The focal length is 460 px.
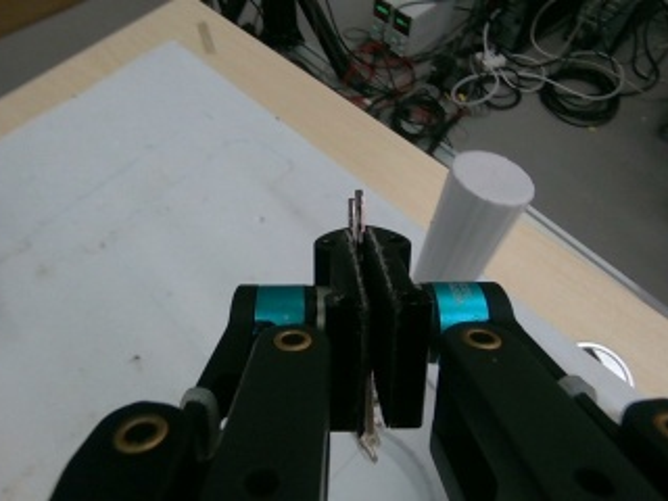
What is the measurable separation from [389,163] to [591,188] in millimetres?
980

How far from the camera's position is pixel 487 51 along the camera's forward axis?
1.415 meters

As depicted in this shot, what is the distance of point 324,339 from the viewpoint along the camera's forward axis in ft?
0.234

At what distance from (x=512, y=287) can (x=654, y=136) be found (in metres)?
1.216

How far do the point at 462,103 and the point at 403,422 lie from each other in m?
1.386

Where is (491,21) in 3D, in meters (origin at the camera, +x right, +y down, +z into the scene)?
(0.484, -0.706, 1.418)

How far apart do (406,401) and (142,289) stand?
34.2cm

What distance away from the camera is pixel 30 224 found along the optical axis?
0.413 m

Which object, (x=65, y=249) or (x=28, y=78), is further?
(x=28, y=78)

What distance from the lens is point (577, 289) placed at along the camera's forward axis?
0.380 meters

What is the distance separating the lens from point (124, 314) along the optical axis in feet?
1.206

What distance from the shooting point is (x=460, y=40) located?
144.8 cm

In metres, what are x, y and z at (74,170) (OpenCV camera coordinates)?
(-0.263, -0.081, 0.443)

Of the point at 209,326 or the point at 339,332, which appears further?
the point at 209,326

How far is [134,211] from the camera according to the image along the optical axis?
0.416m

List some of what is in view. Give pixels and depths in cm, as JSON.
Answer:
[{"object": "white mat", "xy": [78, 241], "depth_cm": 40.2}, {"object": "white post", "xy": [474, 213], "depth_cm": 11.2}]

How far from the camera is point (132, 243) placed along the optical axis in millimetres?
401

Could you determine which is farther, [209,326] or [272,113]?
[272,113]
